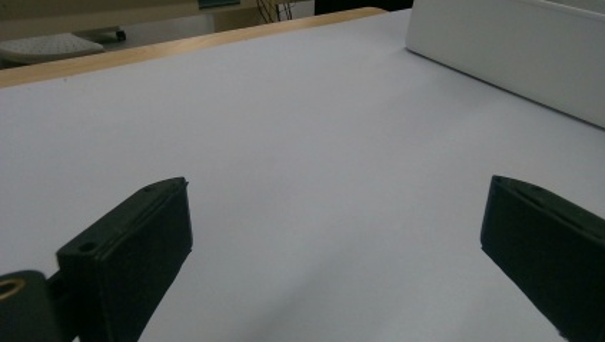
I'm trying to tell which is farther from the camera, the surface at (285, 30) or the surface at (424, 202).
The surface at (285, 30)

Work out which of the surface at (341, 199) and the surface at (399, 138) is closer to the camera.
The surface at (341, 199)

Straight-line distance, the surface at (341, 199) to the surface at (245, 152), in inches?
3.3 inches

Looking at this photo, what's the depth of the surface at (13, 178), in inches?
8.0 inches

